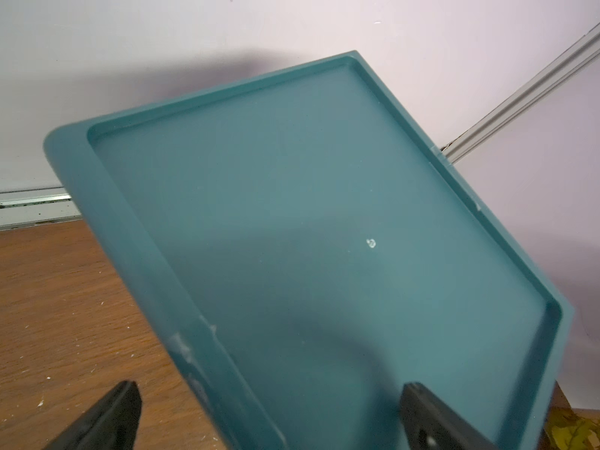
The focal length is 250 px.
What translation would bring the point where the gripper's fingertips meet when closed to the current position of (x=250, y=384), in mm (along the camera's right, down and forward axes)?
(-7, -6, -14)

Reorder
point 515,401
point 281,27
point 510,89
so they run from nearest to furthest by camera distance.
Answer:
point 515,401
point 281,27
point 510,89

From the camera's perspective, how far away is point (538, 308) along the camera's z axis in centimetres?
15.8

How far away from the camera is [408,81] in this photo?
366 mm

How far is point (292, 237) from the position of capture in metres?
0.11

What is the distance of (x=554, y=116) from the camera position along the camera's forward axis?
0.48m

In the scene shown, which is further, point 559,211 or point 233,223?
point 559,211

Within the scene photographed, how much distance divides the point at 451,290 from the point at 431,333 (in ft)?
0.09

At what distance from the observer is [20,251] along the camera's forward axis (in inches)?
9.26

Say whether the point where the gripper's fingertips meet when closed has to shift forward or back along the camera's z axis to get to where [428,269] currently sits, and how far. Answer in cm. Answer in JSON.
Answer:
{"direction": "forward", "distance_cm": 4.3}

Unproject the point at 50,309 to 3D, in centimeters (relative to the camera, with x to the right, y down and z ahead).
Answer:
(-25.2, 8.0, 22.7)

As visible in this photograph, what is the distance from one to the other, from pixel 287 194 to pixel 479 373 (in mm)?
116

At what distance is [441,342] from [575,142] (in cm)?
55.4

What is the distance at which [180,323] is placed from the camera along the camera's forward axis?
0.07 metres

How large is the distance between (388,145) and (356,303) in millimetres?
99

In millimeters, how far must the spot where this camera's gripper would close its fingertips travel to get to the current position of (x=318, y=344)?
20

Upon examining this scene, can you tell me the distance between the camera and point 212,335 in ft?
0.24

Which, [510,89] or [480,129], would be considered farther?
[480,129]

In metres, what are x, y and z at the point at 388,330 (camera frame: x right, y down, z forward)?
(0.037, 0.042, 0.111)

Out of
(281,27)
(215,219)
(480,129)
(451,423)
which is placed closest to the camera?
(451,423)

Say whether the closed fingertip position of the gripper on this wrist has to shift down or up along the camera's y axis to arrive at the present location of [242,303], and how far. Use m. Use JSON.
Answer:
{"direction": "up", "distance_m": 0.027}

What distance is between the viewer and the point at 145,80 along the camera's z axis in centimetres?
21.6

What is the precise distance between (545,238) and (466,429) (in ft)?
2.00

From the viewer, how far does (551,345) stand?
14.1 centimetres

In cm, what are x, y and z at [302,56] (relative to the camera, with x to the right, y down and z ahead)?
(0.0, -15.8, 26.2)

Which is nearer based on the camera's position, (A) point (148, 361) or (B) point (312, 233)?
(B) point (312, 233)

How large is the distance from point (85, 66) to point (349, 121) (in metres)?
0.21
